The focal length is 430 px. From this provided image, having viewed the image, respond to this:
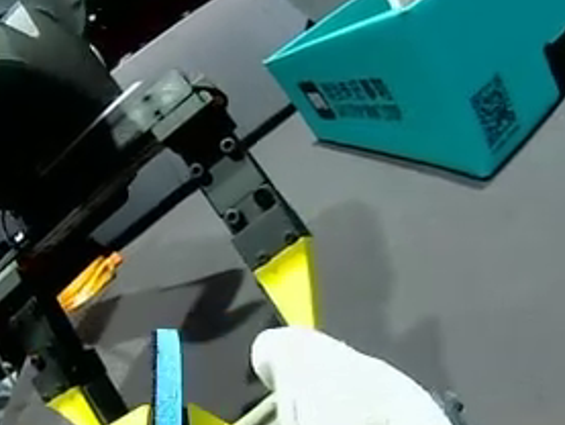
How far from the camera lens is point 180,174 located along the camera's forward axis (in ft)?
8.08

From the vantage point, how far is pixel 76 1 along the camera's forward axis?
0.19m

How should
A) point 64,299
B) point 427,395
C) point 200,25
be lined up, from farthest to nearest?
1. point 200,25
2. point 64,299
3. point 427,395

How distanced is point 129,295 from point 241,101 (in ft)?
6.63

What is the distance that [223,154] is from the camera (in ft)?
0.48

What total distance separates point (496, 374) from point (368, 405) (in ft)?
0.44

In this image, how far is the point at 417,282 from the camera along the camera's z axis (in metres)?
0.28

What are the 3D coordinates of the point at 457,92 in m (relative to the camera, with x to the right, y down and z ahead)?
(0.131, -0.086, 0.290)

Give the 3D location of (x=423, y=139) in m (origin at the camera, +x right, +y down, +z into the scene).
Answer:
(0.127, -0.064, 0.367)

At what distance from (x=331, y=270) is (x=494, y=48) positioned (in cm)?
22.4

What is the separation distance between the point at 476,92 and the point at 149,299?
1.475ft

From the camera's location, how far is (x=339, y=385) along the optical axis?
9.2 centimetres

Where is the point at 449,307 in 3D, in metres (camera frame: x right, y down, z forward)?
(0.103, 0.052, 0.242)

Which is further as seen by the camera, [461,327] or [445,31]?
[445,31]

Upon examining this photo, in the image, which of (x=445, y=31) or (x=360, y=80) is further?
(x=360, y=80)

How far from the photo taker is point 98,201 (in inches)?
6.38

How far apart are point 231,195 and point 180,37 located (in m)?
2.40

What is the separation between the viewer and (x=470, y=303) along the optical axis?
0.23 m

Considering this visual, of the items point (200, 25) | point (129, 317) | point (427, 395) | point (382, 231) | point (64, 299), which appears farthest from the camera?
point (200, 25)

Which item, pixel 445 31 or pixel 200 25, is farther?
pixel 200 25

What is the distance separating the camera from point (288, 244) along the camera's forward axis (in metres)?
0.14

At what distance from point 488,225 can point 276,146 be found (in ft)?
1.77

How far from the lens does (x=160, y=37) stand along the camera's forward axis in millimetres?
2255
